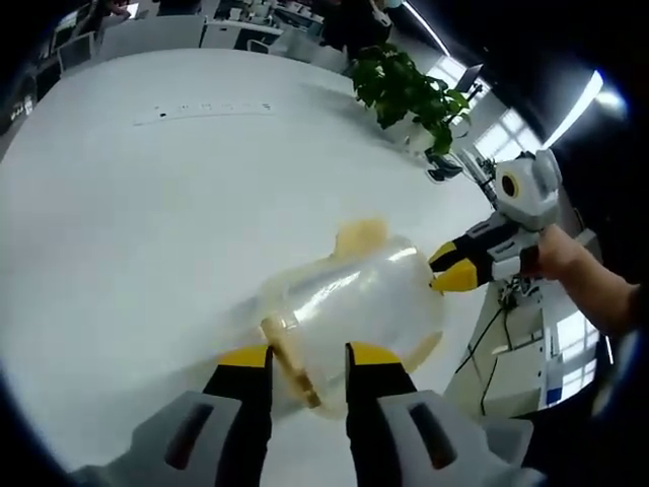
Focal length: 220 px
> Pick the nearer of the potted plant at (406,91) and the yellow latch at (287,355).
the yellow latch
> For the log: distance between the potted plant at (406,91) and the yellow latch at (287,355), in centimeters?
57.3 cm
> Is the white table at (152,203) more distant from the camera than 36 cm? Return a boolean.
false
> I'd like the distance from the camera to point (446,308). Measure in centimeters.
31.4 cm
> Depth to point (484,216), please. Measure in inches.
32.0 in
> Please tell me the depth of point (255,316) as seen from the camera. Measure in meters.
0.177 m
